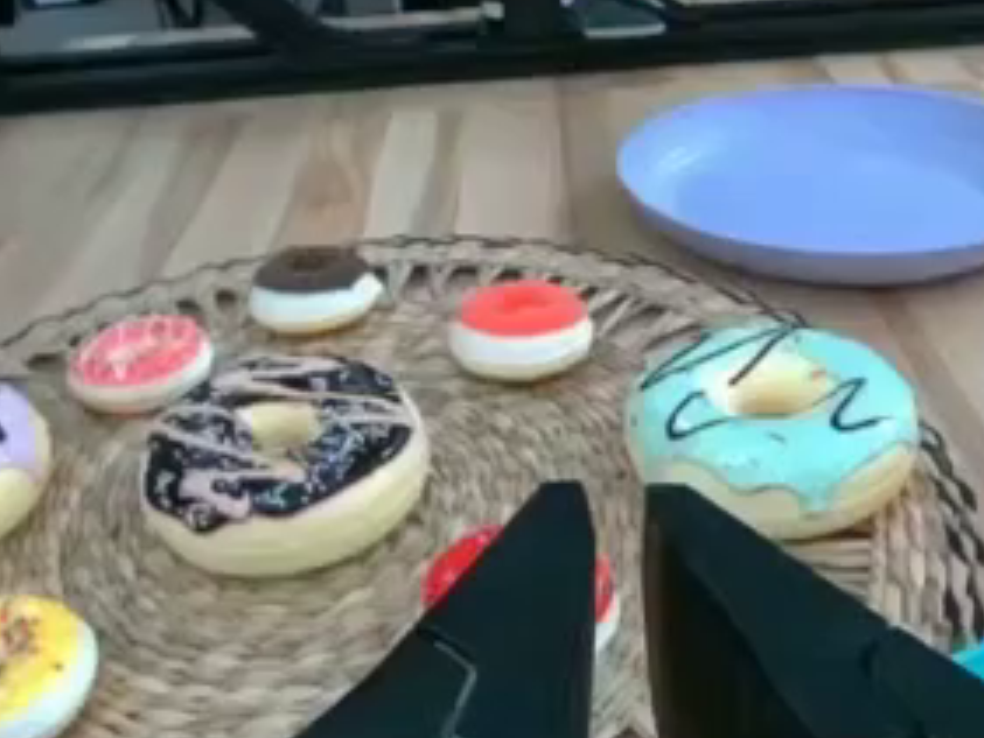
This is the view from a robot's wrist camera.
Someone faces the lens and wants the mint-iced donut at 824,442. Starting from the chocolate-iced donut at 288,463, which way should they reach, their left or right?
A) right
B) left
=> B
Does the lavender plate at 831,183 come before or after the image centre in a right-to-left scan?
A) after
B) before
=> B
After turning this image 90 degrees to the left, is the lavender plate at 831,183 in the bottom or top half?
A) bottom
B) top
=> B
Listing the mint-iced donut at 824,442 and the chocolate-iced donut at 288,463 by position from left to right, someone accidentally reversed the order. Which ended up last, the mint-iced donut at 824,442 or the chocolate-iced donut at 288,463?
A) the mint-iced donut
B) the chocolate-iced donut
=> B
